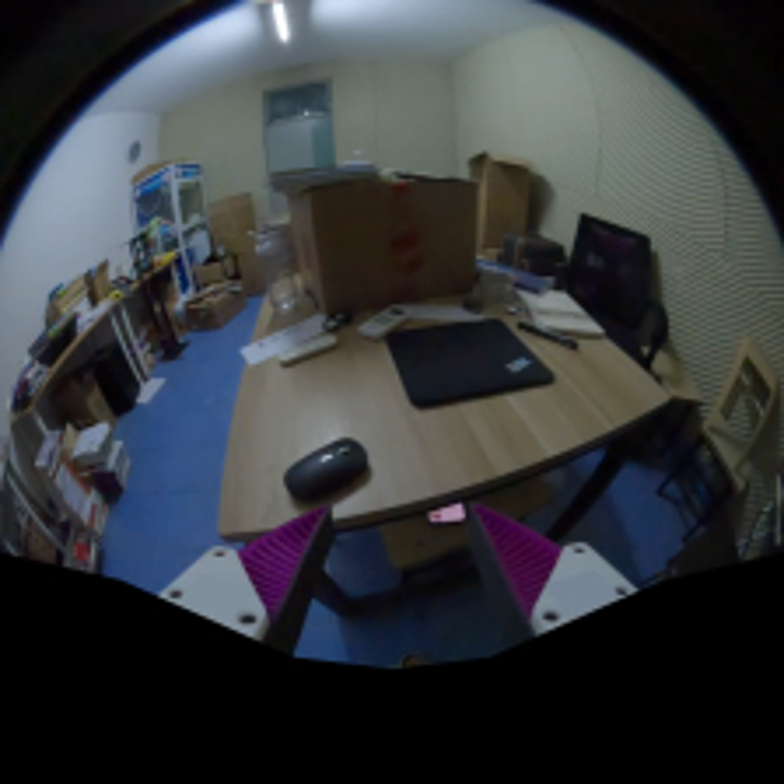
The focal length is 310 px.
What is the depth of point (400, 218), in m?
0.596
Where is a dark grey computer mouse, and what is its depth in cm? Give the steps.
Pixel: (327, 463)
Edges: (316, 449), (338, 493)
Apparent size = √((338 - 316)² + (493 - 449)²) = 49 px
Actual size ≈ 5.6 cm
Depth = focal length · actual size / apparent size = 310 · 5.6 / 49 = 35.4 cm
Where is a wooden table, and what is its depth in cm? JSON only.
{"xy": [526, 428], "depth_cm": 39.2}
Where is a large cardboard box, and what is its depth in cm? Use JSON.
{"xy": [379, 239], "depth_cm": 61.1}
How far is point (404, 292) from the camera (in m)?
0.715
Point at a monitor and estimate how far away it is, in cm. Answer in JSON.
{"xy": [614, 278], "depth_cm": 119.4}
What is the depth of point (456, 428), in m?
0.402
